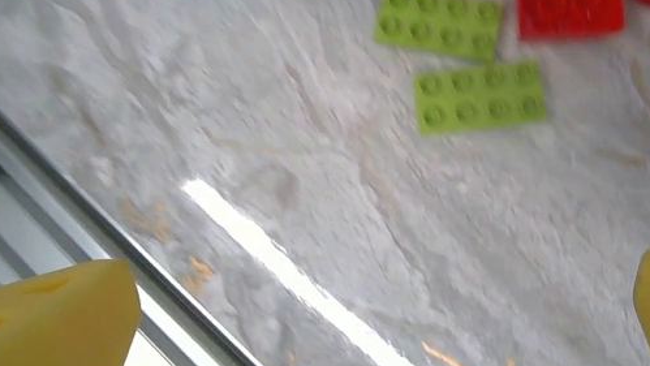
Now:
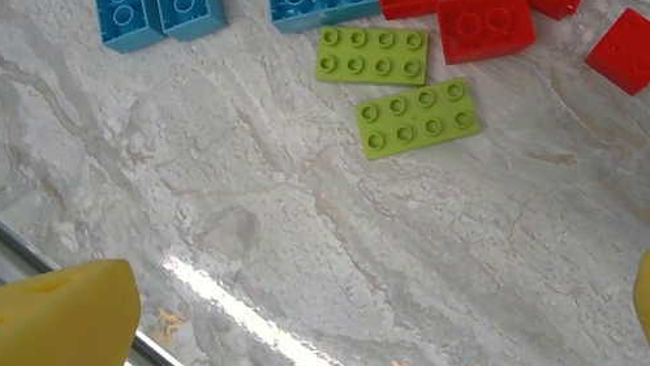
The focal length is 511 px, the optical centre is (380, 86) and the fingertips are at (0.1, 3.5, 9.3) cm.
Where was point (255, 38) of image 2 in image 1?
out of view
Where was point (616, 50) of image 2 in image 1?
out of view
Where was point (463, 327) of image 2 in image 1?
[500, 320]
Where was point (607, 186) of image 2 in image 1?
out of view
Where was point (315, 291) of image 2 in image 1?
[351, 261]
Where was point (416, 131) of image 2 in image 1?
[477, 110]
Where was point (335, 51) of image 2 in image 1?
[398, 13]
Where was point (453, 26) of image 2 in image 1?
[533, 3]
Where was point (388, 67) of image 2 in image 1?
[455, 37]
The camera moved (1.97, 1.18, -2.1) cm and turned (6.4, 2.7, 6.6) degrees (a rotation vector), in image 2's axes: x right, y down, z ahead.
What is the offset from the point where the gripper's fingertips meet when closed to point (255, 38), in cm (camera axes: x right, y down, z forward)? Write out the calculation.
Match in image 1: out of view, so can't triangulate
Estimated depth ≈ 31.6 cm
Right of the camera = (x − centre x) × depth / focal length = (255 − 380) × 31.6 / 511 = -7.7 cm
Down from the camera = (y − centre y) × depth / focal length = (38 − 86) × 31.6 / 511 = -3.0 cm
Offset = (right, down, depth) − fingertips = (-7.7, -3.0, 31.6) − (0.1, 3.5, 9.3) = (-7.8, -6.5, 22.3) cm
If I closed now, would that point be between the fingertips? no
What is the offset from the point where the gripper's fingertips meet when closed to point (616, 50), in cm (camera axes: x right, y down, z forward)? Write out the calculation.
Match in image 1: out of view, so can't triangulate
Estimated depth ≈ 25.9 cm
Right of the camera ≈ 12.1 cm
Down from the camera ≈ -1.9 cm
Offset = (right, down, depth) − fingertips = (12.1, -1.9, 25.9) − (0.1, 3.5, 9.3) = (12.0, -5.4, 16.6) cm
If I closed now, would that point be between the fingertips? no
